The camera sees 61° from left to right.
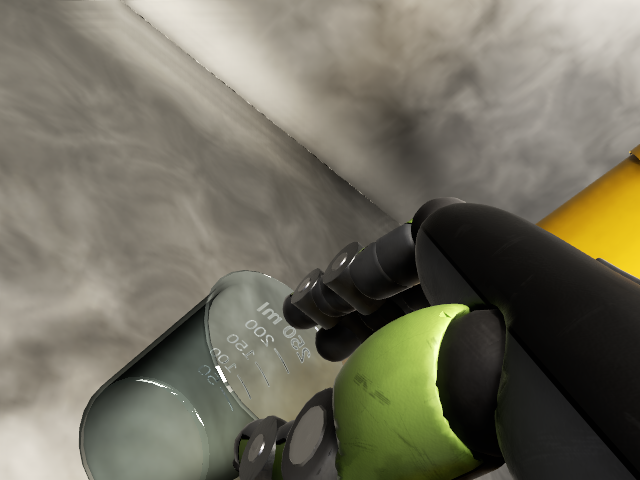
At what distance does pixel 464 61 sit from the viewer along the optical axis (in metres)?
0.550

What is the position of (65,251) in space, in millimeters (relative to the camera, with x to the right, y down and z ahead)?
(-134, 6, 285)

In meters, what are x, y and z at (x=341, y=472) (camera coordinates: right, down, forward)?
(0.004, 0.044, 0.103)

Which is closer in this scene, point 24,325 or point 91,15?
point 24,325

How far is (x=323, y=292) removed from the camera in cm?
17.4

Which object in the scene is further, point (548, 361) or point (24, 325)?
point (24, 325)

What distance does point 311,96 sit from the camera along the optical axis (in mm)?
566

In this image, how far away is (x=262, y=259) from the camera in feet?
1.363

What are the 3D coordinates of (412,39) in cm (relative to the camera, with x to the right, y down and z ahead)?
(9.1, -19.8, 53.2)

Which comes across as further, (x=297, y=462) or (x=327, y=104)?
(x=327, y=104)

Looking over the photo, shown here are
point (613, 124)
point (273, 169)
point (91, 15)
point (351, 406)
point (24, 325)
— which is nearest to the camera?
point (351, 406)

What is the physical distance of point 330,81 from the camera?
556 mm

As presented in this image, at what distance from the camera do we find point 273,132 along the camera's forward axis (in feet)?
1.875

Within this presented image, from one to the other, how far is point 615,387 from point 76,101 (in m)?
0.376

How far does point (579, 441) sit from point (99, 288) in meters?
0.267

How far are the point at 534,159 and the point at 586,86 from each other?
0.096 meters

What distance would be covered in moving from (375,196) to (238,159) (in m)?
0.226

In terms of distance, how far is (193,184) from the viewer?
0.407 m

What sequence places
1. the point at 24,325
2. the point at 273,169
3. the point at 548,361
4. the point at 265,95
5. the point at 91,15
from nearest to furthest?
1. the point at 548,361
2. the point at 24,325
3. the point at 91,15
4. the point at 273,169
5. the point at 265,95

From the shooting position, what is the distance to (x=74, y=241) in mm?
293

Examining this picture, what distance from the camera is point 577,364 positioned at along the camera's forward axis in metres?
0.069

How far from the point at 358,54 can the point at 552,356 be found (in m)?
0.507

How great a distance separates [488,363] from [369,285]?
76mm
